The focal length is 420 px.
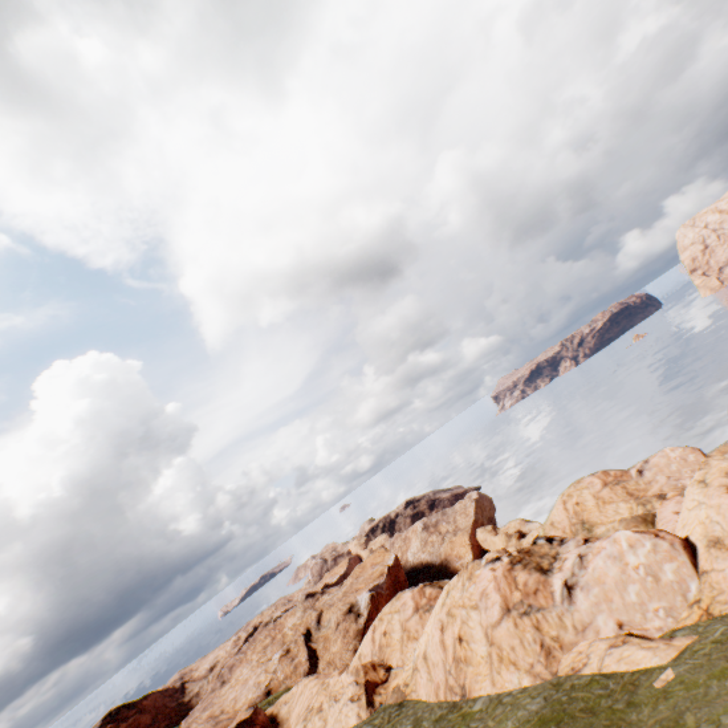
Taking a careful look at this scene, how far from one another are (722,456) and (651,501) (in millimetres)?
18383

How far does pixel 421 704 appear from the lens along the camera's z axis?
2579cm

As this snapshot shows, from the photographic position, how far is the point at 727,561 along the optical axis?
20117mm

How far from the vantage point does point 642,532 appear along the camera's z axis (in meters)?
23.3

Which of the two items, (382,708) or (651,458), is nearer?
(382,708)

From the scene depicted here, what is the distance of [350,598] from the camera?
57.4m

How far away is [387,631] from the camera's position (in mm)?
38307

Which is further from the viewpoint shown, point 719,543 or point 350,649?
point 350,649

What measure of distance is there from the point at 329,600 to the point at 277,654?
13207 mm

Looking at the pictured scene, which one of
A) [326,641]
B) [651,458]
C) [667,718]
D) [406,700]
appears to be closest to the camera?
[667,718]

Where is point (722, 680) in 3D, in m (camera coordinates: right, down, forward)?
(11.60, 10.33, 13.50)

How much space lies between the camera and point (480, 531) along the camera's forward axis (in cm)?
7120

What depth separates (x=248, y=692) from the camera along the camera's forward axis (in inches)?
2049

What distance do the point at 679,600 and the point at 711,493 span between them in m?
5.69

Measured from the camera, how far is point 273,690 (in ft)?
166

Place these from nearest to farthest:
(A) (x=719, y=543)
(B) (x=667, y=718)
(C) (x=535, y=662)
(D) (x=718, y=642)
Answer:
1. (B) (x=667, y=718)
2. (D) (x=718, y=642)
3. (A) (x=719, y=543)
4. (C) (x=535, y=662)

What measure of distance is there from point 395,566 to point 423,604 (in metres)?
29.6

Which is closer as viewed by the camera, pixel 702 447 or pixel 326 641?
pixel 326 641

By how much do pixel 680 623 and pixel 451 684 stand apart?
42.4 feet

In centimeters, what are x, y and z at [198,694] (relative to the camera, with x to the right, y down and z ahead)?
(-3021, 6048, 7476)

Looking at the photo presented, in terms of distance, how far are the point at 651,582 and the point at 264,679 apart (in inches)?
2032

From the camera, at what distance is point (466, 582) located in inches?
1112

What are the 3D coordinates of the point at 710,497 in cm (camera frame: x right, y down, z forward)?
(1810, 711, 2216)
